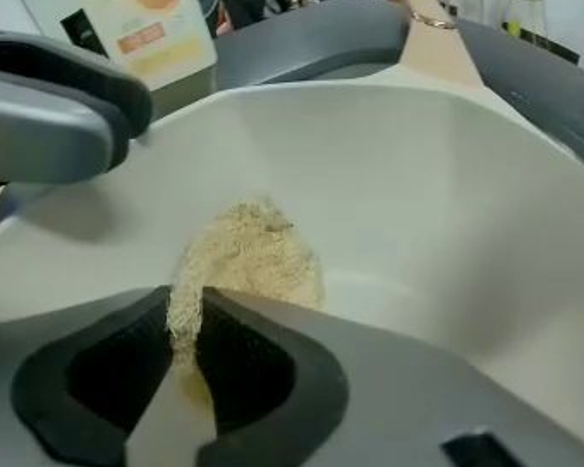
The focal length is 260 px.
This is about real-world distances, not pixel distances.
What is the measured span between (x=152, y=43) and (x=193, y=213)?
0.550ft

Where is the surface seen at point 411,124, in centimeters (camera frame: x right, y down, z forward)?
(6.8, -5.4, 13.7)

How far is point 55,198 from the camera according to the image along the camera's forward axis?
2.78 inches

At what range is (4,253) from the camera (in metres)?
0.058

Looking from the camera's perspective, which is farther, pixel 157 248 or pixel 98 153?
pixel 157 248

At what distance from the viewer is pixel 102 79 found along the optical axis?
0.221ft

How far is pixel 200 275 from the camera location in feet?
0.364

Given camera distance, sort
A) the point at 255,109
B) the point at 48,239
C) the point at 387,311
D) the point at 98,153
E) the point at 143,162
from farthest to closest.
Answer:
the point at 387,311 → the point at 255,109 → the point at 143,162 → the point at 48,239 → the point at 98,153

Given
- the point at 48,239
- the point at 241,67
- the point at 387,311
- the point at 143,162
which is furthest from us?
the point at 241,67

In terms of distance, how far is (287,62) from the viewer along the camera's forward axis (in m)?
0.186

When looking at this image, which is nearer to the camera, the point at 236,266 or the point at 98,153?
the point at 98,153

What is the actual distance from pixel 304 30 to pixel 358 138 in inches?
7.11

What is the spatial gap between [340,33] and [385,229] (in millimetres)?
187

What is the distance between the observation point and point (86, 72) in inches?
2.60

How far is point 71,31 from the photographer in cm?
185.2

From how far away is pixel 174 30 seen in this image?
158 mm

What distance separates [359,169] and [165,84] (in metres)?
0.187

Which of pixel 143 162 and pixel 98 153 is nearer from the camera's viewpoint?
pixel 98 153

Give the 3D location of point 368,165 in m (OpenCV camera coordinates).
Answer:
(0.044, -0.036, 0.149)

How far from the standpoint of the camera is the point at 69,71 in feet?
0.211

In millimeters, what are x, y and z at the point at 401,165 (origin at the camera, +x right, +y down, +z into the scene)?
(64, -35, 151)

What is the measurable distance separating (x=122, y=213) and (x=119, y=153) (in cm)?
4.6

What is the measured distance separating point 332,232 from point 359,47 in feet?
0.504
